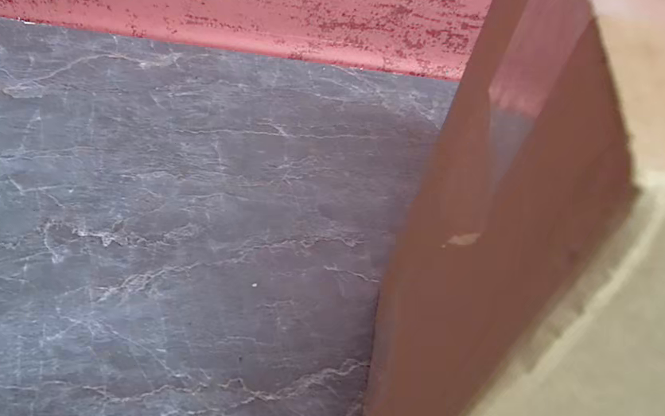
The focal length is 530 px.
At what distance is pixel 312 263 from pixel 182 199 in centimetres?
7.8

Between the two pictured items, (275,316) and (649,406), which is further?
(275,316)

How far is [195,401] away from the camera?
20.8 cm

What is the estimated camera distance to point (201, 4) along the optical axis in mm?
419

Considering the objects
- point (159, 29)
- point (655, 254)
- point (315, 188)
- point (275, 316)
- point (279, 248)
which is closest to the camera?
point (655, 254)

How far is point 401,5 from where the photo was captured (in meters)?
0.433

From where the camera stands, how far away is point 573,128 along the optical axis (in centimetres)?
9.6

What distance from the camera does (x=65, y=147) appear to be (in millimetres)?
292

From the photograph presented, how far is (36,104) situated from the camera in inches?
12.37

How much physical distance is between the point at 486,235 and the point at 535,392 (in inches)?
1.41

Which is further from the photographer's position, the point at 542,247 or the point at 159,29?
the point at 159,29

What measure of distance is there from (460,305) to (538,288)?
0.039 m

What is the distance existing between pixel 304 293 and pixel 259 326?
0.097 feet

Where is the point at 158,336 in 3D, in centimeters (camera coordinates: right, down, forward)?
(-7.6, 5.2, 22.3)

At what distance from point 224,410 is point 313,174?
151 mm

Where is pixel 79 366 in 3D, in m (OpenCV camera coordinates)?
(-0.104, 0.061, 0.204)

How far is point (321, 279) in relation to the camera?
26.9 centimetres

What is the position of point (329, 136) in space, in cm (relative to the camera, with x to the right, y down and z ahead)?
(-0.5, -4.3, 35.5)

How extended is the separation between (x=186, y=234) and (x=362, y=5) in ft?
0.811

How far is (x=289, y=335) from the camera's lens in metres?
0.241

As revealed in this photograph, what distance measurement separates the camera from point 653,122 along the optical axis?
0.080m

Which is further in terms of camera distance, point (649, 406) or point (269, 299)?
point (269, 299)

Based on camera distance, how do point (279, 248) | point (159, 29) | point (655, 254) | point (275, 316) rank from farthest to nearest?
point (159, 29) → point (279, 248) → point (275, 316) → point (655, 254)
